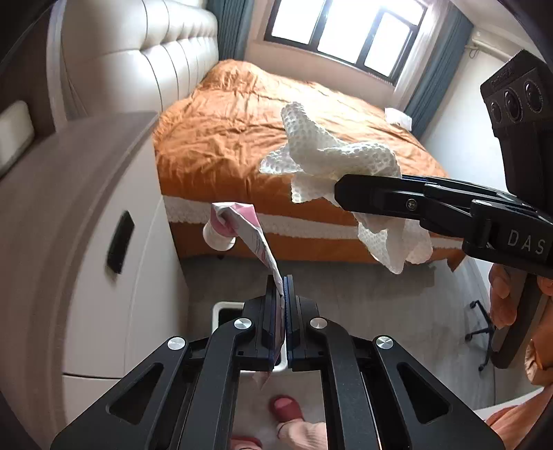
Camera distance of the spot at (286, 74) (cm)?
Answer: 176.3 cm.
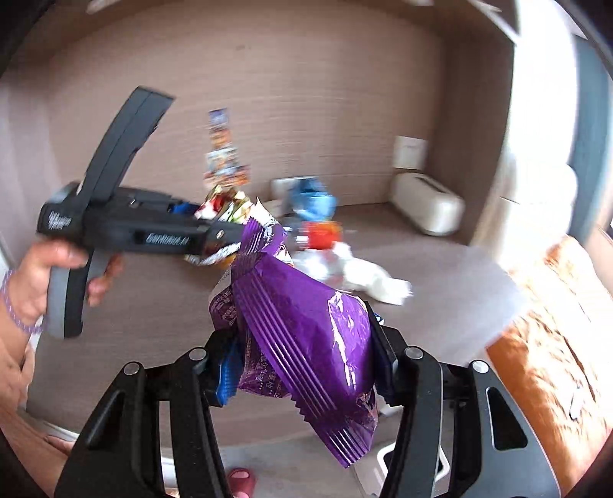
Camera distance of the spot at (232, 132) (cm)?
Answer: 38.6 cm.
